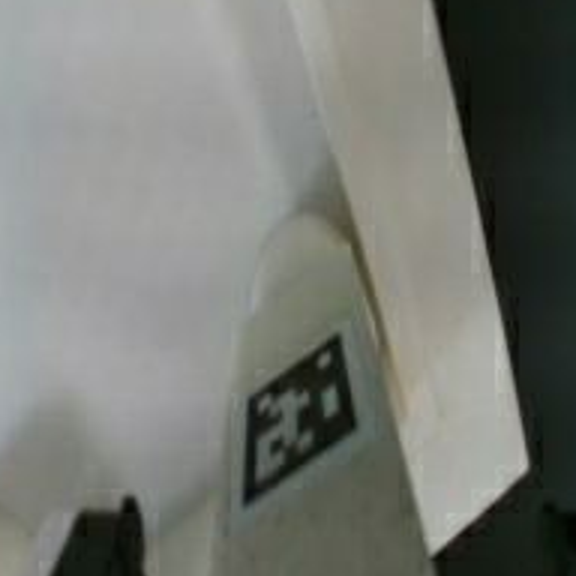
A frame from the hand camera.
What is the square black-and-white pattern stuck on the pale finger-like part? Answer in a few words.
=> A fiducial marker tag
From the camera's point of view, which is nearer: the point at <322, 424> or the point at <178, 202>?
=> the point at <322, 424>
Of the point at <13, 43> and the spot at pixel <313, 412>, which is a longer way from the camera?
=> the point at <13, 43>
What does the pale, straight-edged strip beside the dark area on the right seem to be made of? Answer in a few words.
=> Possibly pale wood or painted board
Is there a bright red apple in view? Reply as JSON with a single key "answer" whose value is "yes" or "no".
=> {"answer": "no"}
